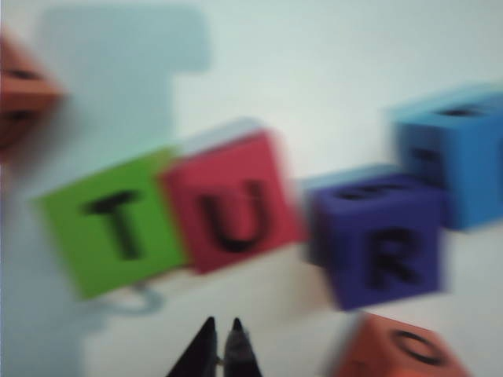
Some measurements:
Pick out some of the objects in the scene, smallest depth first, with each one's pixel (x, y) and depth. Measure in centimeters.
- blue letter block: [453, 141], 14.7 cm
- red letter block: [231, 204], 14.9 cm
- green letter block: [113, 228], 15.0 cm
- blue letter block: [377, 239], 15.5 cm
- orange letter block: [27, 95], 16.2 cm
- red letter block: [382, 346], 19.4 cm

